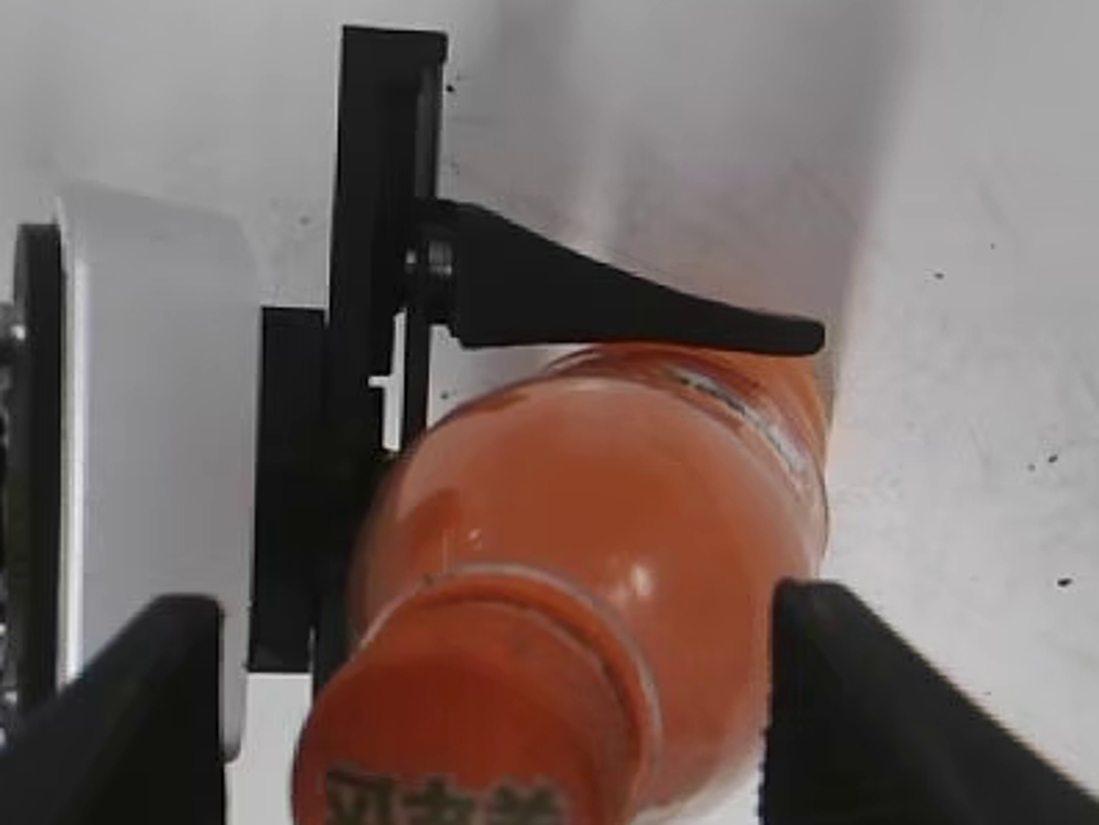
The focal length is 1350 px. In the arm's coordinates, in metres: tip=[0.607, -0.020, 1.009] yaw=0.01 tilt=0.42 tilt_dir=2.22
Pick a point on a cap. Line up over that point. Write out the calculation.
Cap: pixel (455, 807)
Where the gripper would land: (497, 697)
Gap right in the picture ≈ -0.001 m
Gap up in the picture ≈ -0.006 m
Picture right, in the arm's axes = (cos(yaw), sin(yaw)) = (cos(0.01), sin(0.01)) = (1.000, 0.010)
Picture up, in the arm's axes = (-sin(yaw), cos(yaw)) = (-0.010, 1.000)
Move = gap right · picture right + gap up · picture up = -0.001 · (1.000, 0.010) + (-0.006) · (-0.010, 1.000) = (-0.001, -0.006) m
New position = tip + move = (0.607, -0.020) + (-0.001, -0.006) = (0.606, -0.026) m
Length of the move = √((-0.001)² + (-0.006)²) = 0.006 m
Lined up before the move (within 0.02 m)? 0.006 < 0.02, so yes
